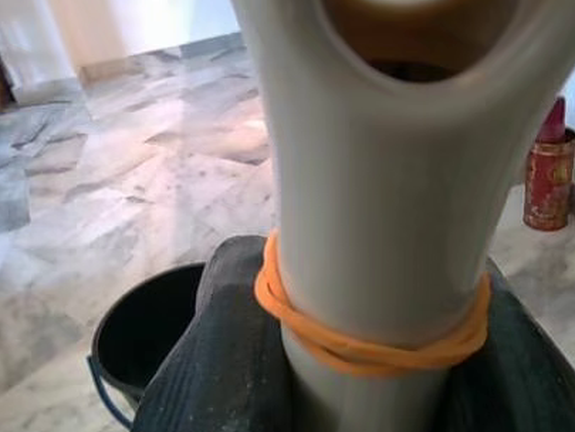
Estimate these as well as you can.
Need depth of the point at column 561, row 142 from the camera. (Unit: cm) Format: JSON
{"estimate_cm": 121.9}
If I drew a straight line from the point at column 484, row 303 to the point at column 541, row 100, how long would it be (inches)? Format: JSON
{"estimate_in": 1.1}
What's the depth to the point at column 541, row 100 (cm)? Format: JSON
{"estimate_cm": 7.4}
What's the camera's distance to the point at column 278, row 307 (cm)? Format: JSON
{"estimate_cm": 6.2}
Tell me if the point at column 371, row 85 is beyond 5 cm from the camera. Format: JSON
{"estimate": true}
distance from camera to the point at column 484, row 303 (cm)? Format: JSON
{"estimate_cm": 6.6}
